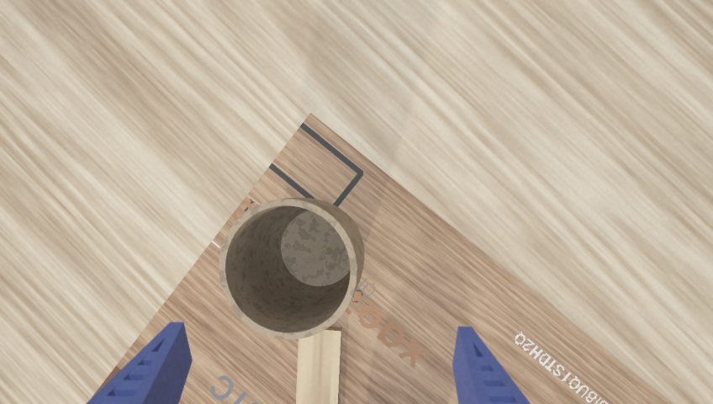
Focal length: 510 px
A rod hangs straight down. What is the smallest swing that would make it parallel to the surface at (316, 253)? Around 90 degrees
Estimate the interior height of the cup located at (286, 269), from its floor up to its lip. Around 2.3 inches
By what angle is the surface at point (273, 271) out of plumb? Around 9 degrees
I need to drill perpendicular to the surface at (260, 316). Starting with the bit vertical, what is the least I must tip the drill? Around 90 degrees
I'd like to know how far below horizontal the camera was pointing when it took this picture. Around 83 degrees
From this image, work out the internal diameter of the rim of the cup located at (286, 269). Around 1.8 inches
